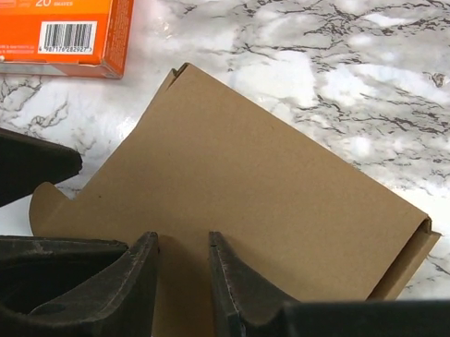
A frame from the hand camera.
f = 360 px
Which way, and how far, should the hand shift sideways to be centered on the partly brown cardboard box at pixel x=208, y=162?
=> right: 1.1 centimeters
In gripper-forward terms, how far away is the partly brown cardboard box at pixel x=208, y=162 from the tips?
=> approximately 3.0 centimeters
